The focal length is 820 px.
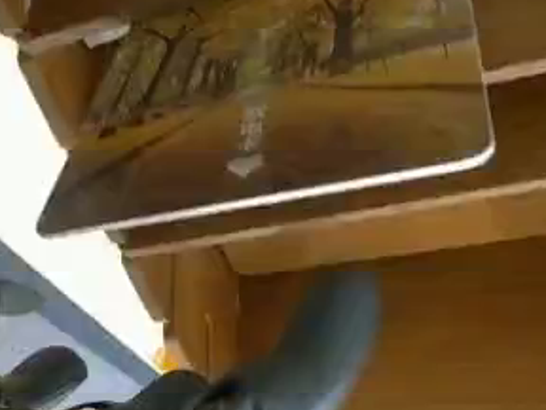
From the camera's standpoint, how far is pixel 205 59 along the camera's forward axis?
0.122m

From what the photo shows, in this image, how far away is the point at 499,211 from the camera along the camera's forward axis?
21.7 centimetres

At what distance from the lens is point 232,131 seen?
10.5 cm

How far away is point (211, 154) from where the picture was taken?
10.3 centimetres

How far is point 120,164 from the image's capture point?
0.108m

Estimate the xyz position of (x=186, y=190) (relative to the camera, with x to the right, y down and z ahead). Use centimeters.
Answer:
(-1.1, -0.2, 9.9)

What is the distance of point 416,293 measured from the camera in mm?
228

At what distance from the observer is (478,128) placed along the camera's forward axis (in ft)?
0.302

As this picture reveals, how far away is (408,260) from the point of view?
23.3 centimetres

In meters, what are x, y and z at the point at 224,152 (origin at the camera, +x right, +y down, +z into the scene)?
(-0.006, -0.006, 0.102)

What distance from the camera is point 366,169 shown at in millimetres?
91

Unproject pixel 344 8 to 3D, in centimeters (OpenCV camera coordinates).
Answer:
(1.0, -2.8, 12.2)
